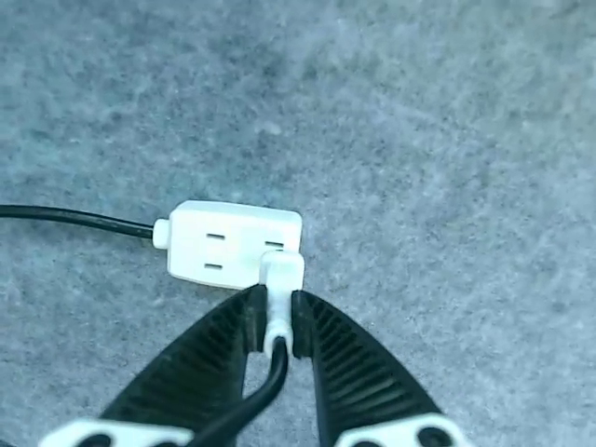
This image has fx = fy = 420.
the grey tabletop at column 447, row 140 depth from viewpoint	16cm.
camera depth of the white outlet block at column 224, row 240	15cm.
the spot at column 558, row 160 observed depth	16cm.
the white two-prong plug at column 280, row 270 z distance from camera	14cm.
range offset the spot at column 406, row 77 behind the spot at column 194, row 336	5cm.
